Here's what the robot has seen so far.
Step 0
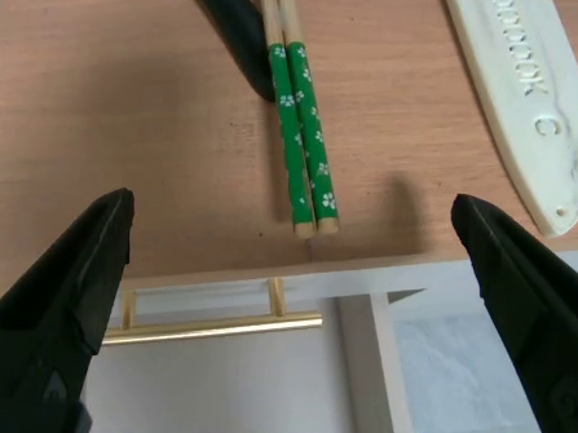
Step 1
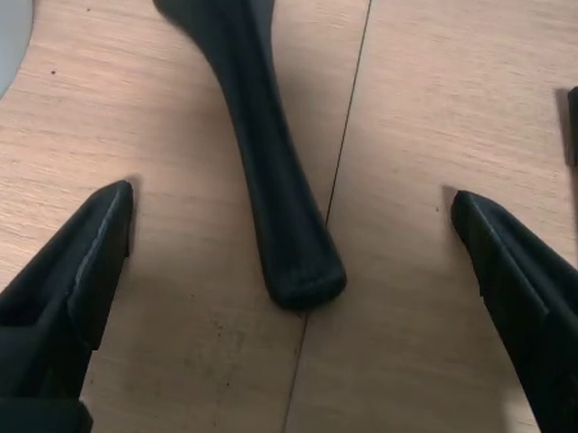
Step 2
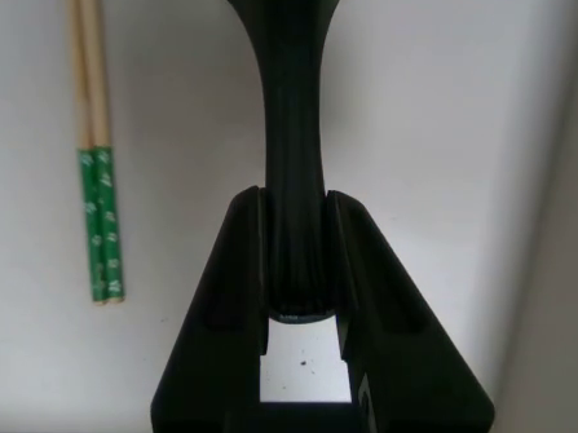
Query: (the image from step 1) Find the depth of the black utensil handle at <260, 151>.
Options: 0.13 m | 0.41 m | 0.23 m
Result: 0.13 m
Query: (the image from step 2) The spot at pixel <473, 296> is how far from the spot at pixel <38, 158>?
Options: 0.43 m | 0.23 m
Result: 0.23 m
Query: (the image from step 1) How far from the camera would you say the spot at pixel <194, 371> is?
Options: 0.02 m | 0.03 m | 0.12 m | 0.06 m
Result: 0.12 m
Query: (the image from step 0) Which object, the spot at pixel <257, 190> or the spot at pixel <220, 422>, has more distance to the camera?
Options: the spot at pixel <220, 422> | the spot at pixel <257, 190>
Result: the spot at pixel <220, 422>
